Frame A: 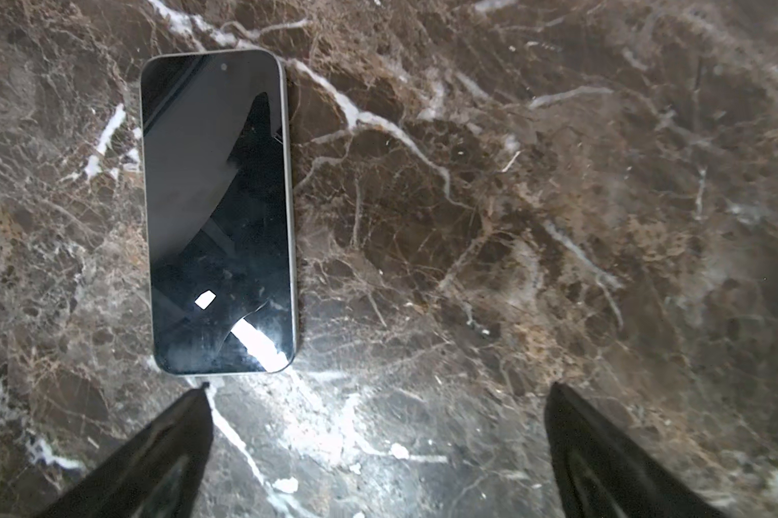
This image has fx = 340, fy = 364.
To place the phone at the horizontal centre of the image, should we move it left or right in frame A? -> right
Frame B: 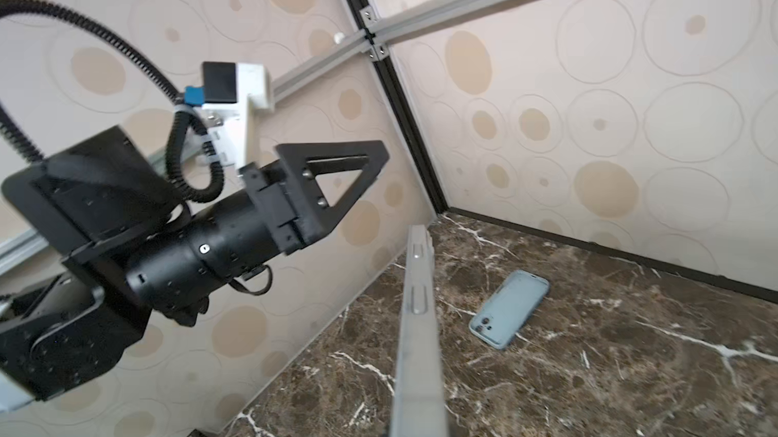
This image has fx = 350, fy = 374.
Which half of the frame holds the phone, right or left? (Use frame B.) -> right
